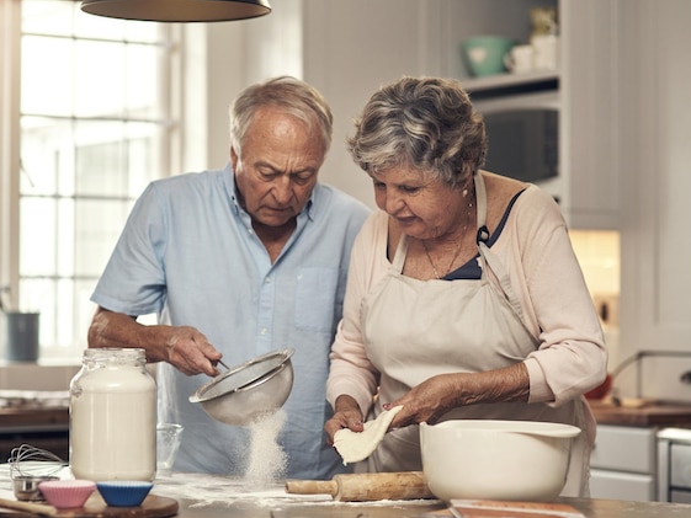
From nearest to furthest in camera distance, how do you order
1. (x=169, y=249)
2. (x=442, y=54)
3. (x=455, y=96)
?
(x=455, y=96) < (x=169, y=249) < (x=442, y=54)

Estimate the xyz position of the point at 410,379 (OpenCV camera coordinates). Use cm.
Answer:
(12, 22, 232)

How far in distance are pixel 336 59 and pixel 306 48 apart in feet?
0.45

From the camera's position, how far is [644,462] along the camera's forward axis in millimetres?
3859

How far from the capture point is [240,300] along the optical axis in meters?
2.63

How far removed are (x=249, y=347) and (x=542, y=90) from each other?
238 centimetres

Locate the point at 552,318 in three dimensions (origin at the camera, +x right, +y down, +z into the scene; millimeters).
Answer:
(363, 104, 2204)

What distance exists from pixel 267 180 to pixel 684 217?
223 centimetres

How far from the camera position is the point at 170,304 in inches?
104

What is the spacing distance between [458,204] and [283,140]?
1.29 ft

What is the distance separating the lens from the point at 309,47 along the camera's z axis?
4542mm

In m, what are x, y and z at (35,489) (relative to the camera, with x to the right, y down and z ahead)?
(-0.46, 0.34, 1.85)

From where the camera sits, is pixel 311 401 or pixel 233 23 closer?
pixel 311 401

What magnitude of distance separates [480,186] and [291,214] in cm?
44

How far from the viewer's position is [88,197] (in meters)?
4.89

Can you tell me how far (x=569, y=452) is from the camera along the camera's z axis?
1894 mm

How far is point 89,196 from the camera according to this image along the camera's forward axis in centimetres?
489

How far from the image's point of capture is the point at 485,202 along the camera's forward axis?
234 centimetres

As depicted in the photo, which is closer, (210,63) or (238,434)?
(238,434)

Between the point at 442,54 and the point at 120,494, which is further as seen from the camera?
the point at 442,54

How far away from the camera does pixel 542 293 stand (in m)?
2.22

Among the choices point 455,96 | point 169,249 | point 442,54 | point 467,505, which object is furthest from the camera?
point 442,54

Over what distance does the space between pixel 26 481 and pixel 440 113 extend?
94cm
